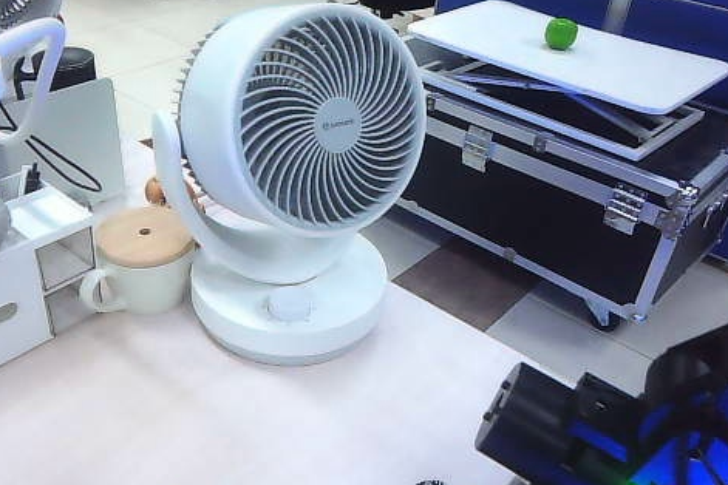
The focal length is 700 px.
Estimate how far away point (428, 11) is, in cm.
323.1
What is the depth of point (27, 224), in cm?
65.6
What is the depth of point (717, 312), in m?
1.914
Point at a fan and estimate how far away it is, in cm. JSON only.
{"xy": [302, 130], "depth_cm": 57.4}
